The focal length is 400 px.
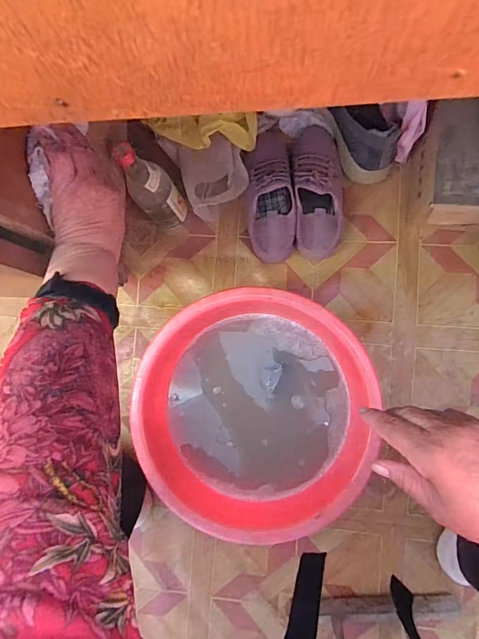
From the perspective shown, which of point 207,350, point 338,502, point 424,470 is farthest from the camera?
point 207,350

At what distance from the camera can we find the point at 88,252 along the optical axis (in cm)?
39.0

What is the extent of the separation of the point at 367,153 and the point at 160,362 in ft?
1.559

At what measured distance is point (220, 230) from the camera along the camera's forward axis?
2.468 feet

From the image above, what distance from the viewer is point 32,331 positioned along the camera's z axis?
315 millimetres

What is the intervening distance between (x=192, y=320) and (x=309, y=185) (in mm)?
294

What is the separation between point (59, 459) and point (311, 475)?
498 mm

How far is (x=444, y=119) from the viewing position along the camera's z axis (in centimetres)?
60.6

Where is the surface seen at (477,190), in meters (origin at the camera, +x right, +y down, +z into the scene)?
(0.351, -0.191, 0.587)

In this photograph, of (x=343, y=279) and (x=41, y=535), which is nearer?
(x=41, y=535)

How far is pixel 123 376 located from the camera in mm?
765

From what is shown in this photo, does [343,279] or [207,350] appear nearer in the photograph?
[343,279]

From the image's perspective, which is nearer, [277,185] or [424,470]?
[424,470]

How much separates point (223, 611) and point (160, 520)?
19.1cm

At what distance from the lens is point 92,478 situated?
25.7cm

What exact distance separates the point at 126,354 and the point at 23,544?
0.566 m

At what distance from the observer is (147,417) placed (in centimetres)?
63.2

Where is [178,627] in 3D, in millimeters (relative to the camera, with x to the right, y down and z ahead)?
(-110, 555, 717)

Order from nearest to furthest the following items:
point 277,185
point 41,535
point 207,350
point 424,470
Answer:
point 41,535 → point 424,470 → point 277,185 → point 207,350

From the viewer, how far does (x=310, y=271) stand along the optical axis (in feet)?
2.435

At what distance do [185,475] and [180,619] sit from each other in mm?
294

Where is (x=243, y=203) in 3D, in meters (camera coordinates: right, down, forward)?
(0.007, -0.216, 0.741)

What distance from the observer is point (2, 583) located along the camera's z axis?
7.80 inches
